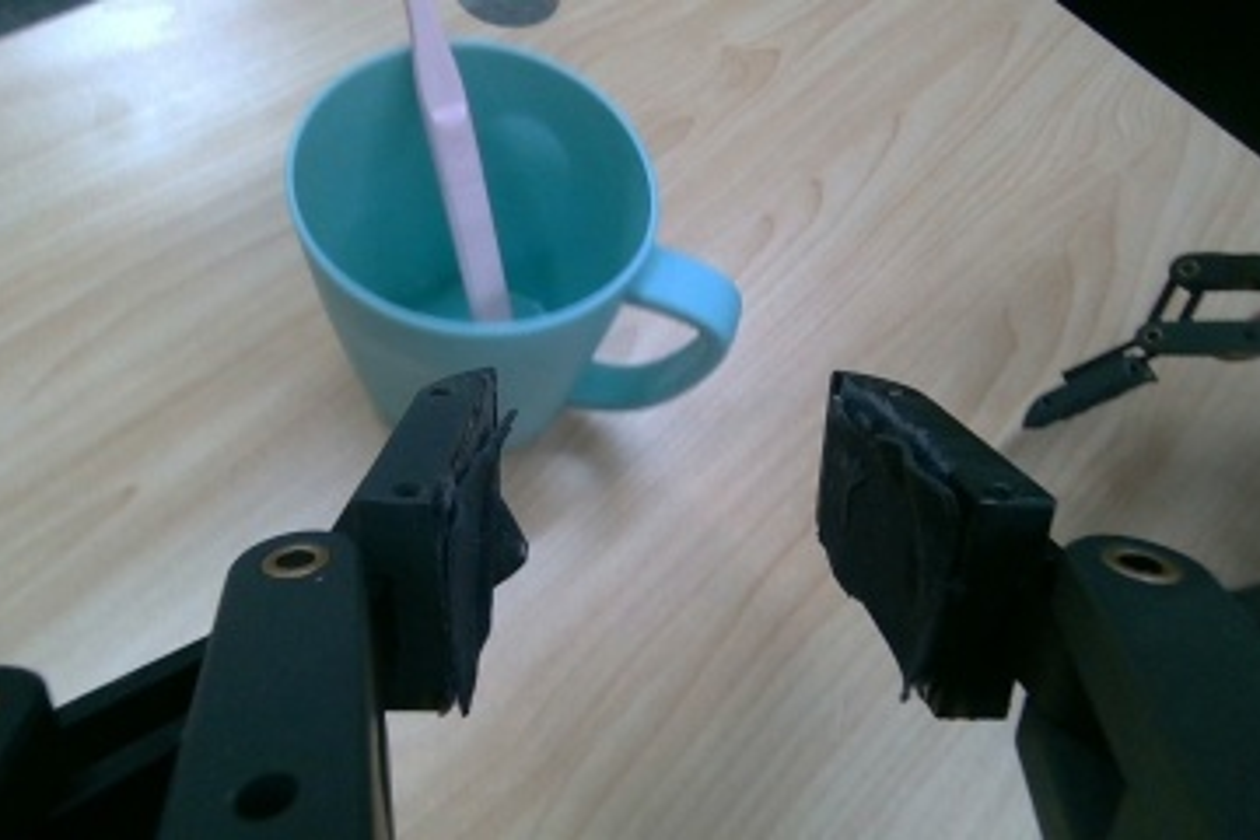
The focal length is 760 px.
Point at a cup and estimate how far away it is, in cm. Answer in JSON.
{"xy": [568, 176], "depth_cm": 22.5}
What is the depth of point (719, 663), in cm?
24.4
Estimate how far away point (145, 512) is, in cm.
23.4
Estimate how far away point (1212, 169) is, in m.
0.390
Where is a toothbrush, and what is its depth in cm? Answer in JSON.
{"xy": [435, 71], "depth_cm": 18.6}
